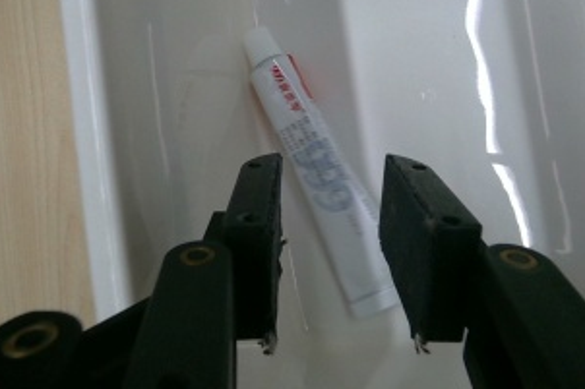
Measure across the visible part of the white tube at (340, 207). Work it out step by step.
Actual span ≈ 14.1 cm
Edge pixels: (263, 27), (384, 308)
Span in pixels = √((384 − 263)² + (308 − 27)²) = 306 px
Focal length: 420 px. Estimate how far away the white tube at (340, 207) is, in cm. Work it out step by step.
Depth = focal length × actual span ÷ span in pixels = 420 × 14.1 ÷ 306 = 19.4 cm
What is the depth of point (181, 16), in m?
0.22
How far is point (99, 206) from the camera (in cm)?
21.5
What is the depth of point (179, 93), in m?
0.21
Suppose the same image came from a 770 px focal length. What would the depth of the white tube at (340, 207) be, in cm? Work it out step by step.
Depth = focal length × actual span ÷ span in pixels = 770 × 14.1 ÷ 306 = 35.5 cm
